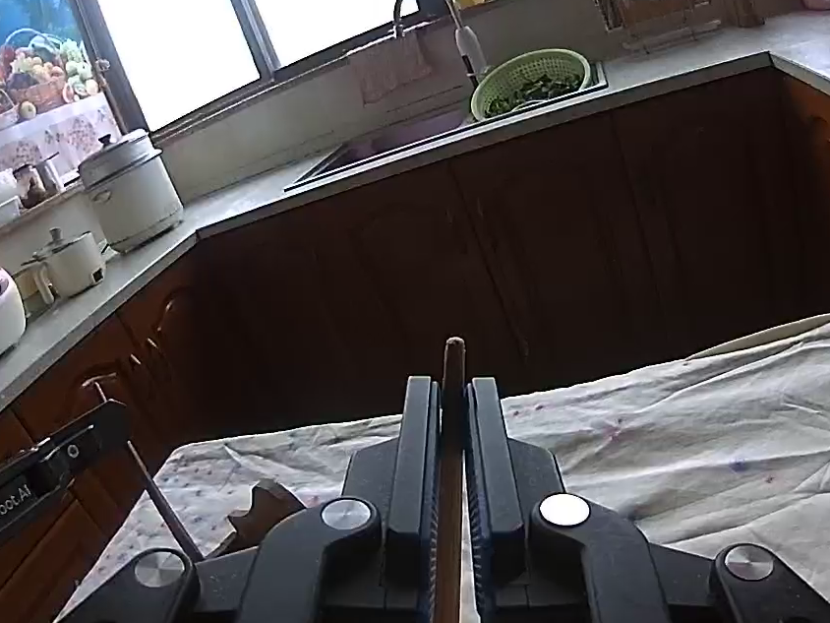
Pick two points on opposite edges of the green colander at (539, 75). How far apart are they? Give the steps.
Actual span ~ 30.7 cm
Endpoints: (471, 100), (586, 58)
Apparent span = sqrt((586 - 471)**2 + (100 - 58)**2) = 122 px
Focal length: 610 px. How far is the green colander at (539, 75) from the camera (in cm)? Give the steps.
Depth = focal length * actual span / apparent span = 610 * 30.7 / 122 = 153.5 cm
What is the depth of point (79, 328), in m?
1.077
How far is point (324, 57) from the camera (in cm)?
197.0
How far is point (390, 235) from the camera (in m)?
1.378
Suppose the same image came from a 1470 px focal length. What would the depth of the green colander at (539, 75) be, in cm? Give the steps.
Depth = focal length * actual span / apparent span = 1470 * 30.7 / 122 = 369.9 cm
